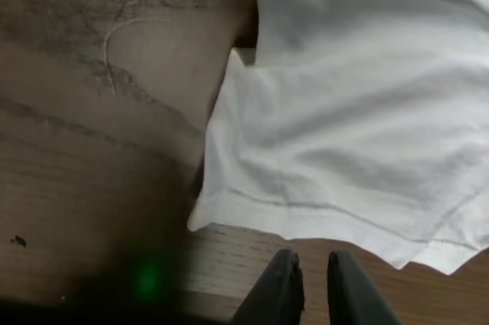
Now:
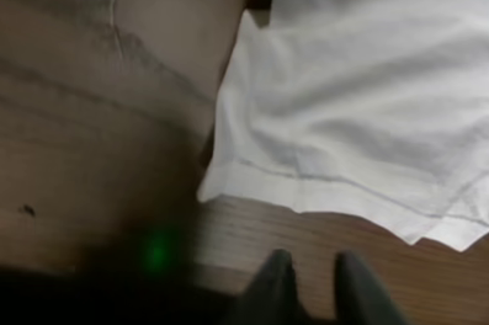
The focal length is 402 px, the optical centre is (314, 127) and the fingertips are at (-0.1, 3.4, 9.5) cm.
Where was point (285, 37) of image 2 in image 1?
[271, 72]
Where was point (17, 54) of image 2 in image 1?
[13, 91]
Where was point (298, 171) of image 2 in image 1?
[286, 199]
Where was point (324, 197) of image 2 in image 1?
[312, 224]
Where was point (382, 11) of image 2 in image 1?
[364, 48]
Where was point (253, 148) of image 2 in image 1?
[242, 177]
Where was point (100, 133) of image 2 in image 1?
[93, 165]
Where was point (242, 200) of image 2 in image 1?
[231, 228]
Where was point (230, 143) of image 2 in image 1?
[220, 173]
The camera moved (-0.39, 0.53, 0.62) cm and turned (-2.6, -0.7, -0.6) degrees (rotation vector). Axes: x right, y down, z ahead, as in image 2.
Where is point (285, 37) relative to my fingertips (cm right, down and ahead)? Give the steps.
Match in image 1: (271, 72)
Lens distortion: small
With the camera's turn undone = (271, 72) rotated by (2.6, 0.7, 0.6) degrees = (276, 53)
Disparity in y = 53 - 37 = 16 px
Pixels from centre = 53 - 127 = -74 px
Depth = (focal length * move down - pixels from centre * move ahead) / disparity = (402 * 0.53 - (-74) * 0.62) / 16 = (213.06 - (-45.88)) / 16 = 258.94 / 16 = 16.2 cm
Right of the camera = (x - centre x) * depth / focal length = (285 - 314) * 16.2 / 402 = -1.2 cm
Down from the camera = (y - centre y) * depth / focal length = (37 - 127) * 16.2 / 402 = -3.6 cm
Offset = (right, down, depth) - fingertips = (-1.2, -3.6, 16.2) - (-0.1, 3.4, 9.5) = (-1.1, -7.0, 6.7) cm
Between the fingers? no
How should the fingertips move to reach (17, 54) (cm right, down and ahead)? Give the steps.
Match in image 1: (13, 91)
Lens distortion: small
With the camera's turn undone = (13, 91) rotated by (2.6, 0.7, 0.6) degrees = (20, 70)
Disparity in y = 70 - 54 = 16 px
Pixels from centre = 70 - 127 = -57 px
Depth = (focal length * move down - pixels from centre * move ahead) / disparity = (402 * 0.53 - (-57) * 0.62) / 16 = (213.06 - (-35.34)) / 16 = 248.4 / 16 = 15.5 cm
Right of the camera = (x - centre x) * depth / focal length = (17 - 314) * 15.5 / 402 = -11.5 cm
Down from the camera = (y - centre y) * depth / focal length = (54 - 127) * 15.5 / 402 = -2.8 cm
Offset = (right, down, depth) - fingertips = (-11.5, -2.8, 15.5) - (-0.1, 3.4, 9.5) = (-11.4, -6.2, 6.0) cm
Between the fingers? no
